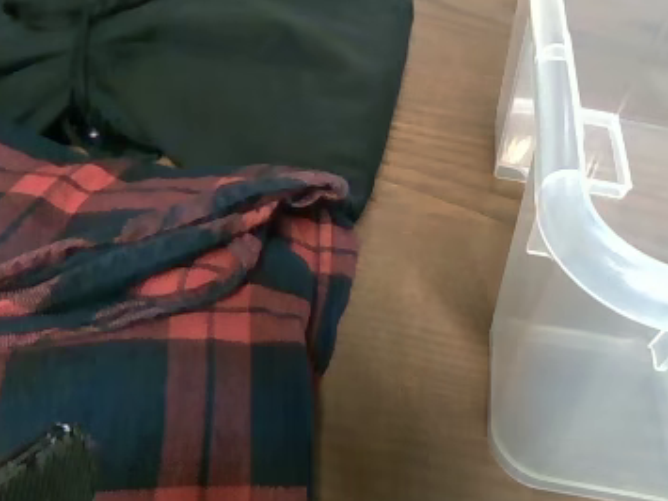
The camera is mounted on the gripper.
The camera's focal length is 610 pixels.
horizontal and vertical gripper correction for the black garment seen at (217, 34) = Left: 8.1 centimetres / up: 2.5 centimetres
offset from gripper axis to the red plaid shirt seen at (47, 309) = Left: 11.0 centimetres / down: 4.3 centimetres
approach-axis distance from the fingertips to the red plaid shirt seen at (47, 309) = 10.5 centimetres
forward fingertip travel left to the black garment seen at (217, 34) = 26.4 centimetres
